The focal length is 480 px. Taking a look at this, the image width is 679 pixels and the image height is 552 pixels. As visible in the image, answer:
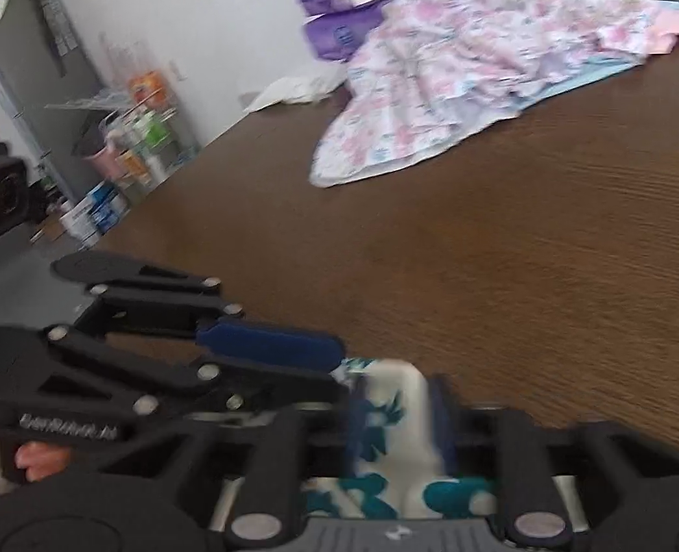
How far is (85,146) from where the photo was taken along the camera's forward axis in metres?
2.218

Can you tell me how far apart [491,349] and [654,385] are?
0.068 metres

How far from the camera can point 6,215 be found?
185 mm

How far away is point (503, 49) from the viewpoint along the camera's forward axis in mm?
317

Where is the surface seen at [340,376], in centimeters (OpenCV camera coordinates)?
(0.0, 3.6, 17.3)

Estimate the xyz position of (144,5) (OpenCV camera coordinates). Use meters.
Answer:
(-0.698, -0.909, 1.380)

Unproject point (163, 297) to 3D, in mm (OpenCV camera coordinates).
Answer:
(-78, 10, 204)

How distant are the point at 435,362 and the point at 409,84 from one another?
9.72 inches

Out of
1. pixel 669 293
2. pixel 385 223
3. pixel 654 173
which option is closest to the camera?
pixel 669 293

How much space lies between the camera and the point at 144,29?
1516mm

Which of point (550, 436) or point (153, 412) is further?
point (153, 412)

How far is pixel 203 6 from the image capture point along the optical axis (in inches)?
45.04

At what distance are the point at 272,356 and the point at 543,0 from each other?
0.368 m

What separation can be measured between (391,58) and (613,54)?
19.3 centimetres

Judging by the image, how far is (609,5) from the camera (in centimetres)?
31.9

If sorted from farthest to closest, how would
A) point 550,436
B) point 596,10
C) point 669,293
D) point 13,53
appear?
point 13,53, point 596,10, point 669,293, point 550,436

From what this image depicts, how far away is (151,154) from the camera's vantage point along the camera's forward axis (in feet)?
5.660

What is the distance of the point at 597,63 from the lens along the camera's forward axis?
0.994 feet

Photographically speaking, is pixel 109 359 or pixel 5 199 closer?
pixel 109 359

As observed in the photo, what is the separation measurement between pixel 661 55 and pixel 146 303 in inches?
15.80

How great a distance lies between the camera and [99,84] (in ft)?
7.734

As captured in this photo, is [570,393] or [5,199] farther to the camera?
[5,199]

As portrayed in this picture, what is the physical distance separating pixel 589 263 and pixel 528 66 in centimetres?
18.3
